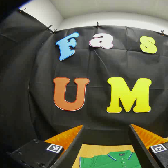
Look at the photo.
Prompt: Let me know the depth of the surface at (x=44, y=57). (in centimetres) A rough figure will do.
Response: About 77 cm.

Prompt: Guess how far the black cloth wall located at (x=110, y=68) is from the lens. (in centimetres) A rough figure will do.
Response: Maybe 65 cm.

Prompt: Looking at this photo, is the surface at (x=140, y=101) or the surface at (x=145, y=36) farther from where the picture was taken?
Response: The surface at (x=145, y=36) is deeper.

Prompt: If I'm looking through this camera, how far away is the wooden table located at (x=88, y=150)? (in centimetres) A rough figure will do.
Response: I'd say 48 cm.

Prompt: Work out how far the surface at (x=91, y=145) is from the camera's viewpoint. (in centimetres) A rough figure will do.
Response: Approximately 54 cm.

